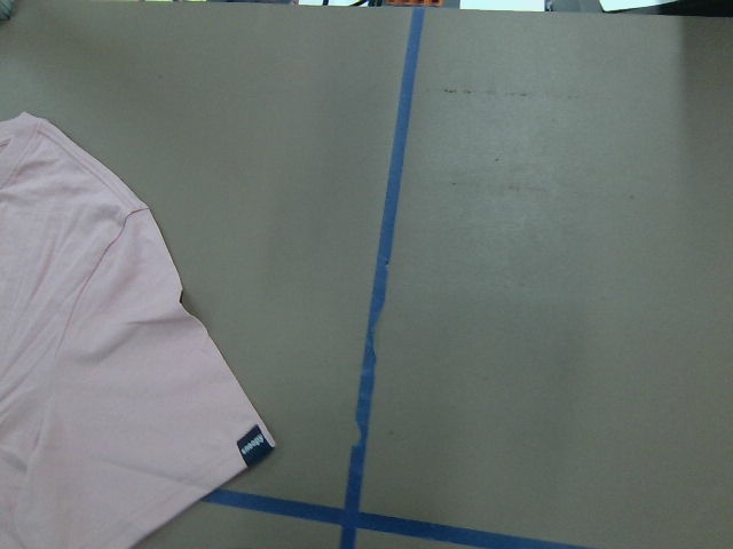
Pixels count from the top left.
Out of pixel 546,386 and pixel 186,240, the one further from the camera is pixel 186,240.
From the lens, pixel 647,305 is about 360 mm away.
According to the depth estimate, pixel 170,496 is 361 mm from the camera.
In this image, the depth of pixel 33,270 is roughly 418 mm.
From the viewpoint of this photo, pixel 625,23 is 420 mm away.
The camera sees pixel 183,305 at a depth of 397 mm.
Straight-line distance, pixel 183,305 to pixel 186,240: 52 mm.
